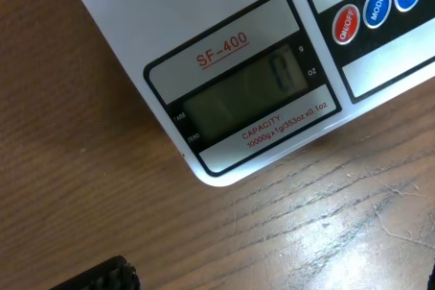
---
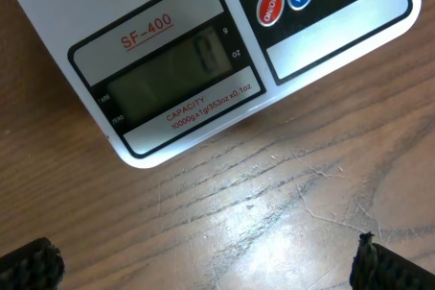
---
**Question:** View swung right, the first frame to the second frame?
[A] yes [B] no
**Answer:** [A] yes

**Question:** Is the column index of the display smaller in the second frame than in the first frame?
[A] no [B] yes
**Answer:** [B] yes

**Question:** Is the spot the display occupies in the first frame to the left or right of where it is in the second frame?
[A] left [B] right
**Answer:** [B] right

